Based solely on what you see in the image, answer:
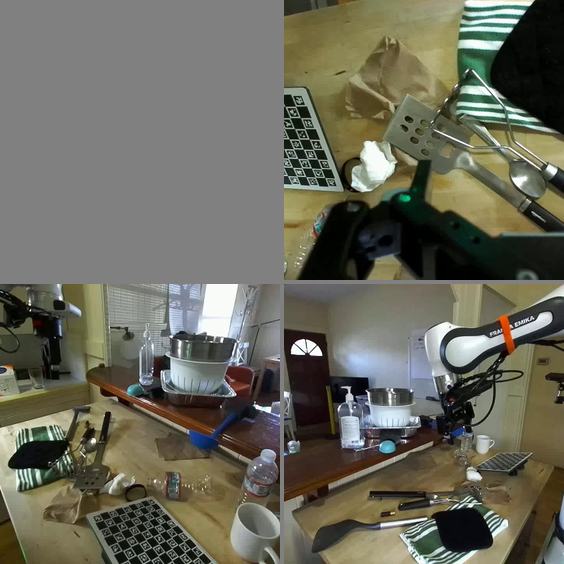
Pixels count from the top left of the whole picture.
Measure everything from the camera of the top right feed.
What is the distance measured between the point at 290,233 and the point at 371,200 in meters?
0.215

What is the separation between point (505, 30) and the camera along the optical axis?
1.301ft

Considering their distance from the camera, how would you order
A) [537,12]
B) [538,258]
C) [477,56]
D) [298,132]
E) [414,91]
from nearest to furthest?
[538,258]
[537,12]
[477,56]
[414,91]
[298,132]

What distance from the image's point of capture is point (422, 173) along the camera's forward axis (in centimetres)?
13.9

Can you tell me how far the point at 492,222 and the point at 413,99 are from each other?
0.793ft

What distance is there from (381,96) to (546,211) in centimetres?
32.0

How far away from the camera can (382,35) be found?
0.470 metres

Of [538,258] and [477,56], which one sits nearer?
[538,258]

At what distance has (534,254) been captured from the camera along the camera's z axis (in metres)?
0.083

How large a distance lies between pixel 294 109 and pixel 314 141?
0.201 feet

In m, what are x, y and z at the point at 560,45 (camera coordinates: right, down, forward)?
(0.186, -0.129, 0.372)

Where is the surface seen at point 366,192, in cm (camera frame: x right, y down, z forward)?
(-10.4, 9.6, 53.8)

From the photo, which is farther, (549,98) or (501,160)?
(501,160)

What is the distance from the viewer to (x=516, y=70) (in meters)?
0.397

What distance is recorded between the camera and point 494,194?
45.9cm

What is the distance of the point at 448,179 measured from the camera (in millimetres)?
482

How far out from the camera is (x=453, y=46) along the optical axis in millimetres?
435
